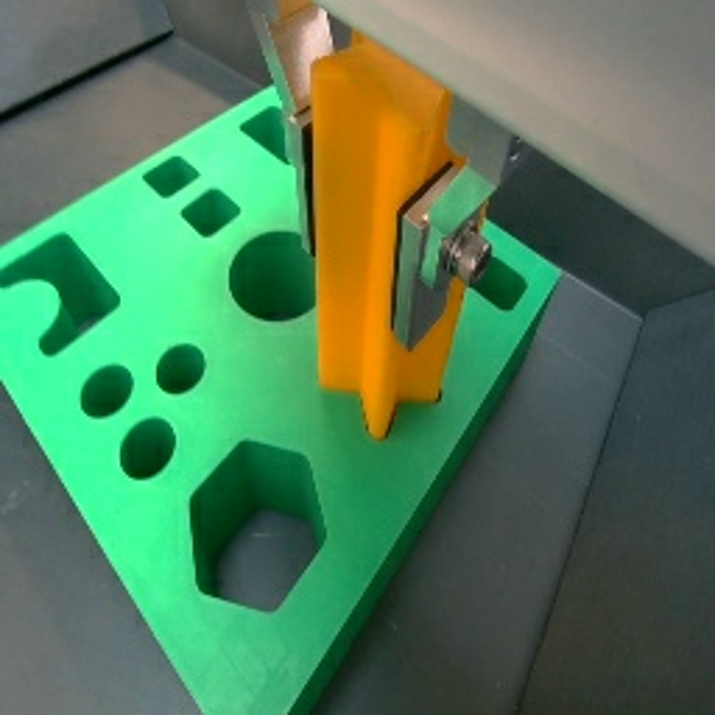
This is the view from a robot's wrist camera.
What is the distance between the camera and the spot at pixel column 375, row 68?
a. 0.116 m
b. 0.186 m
a.
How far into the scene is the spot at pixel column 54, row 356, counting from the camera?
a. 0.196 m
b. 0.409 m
a.
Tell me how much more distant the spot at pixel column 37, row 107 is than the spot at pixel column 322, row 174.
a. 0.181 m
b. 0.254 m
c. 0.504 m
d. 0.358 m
b.
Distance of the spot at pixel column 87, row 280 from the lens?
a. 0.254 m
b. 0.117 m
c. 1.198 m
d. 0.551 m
a.
